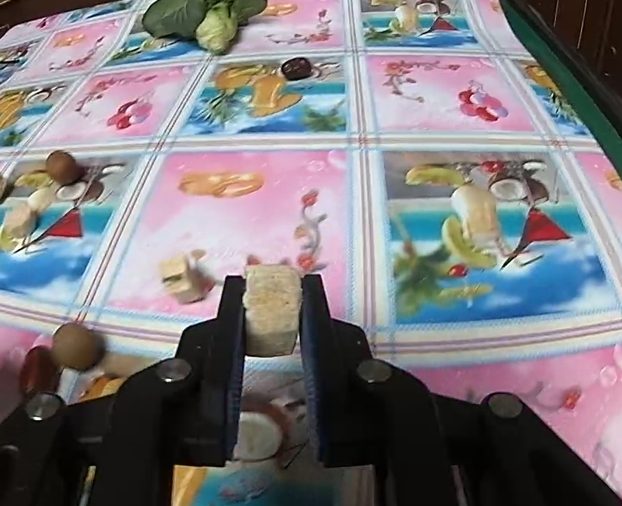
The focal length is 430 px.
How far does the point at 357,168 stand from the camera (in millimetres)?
262

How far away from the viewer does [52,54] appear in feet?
1.469

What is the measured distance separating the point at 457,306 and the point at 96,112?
0.332m

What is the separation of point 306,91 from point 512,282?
0.221 m

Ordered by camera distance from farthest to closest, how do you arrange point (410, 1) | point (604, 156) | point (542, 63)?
point (410, 1) > point (542, 63) > point (604, 156)

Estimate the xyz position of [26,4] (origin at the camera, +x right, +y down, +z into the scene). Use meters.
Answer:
(-0.974, -0.819, 1.045)

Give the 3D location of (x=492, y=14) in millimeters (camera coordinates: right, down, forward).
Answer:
(219, -263, 409)

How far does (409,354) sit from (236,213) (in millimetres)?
125

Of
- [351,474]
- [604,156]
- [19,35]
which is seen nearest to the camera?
[351,474]

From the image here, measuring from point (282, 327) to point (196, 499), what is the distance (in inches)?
3.65

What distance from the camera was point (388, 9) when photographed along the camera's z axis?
0.423m

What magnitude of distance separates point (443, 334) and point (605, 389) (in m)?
0.086

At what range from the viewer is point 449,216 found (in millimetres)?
232

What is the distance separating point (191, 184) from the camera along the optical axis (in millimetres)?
262

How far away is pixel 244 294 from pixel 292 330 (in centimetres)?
1.6

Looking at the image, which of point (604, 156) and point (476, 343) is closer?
point (476, 343)

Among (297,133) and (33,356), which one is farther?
(297,133)

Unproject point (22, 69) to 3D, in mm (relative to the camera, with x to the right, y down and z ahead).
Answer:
(-380, -230, 434)

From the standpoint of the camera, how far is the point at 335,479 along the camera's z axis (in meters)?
0.149

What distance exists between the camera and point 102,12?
490 mm

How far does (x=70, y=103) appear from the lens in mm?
353

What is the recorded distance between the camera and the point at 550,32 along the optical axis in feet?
1.250
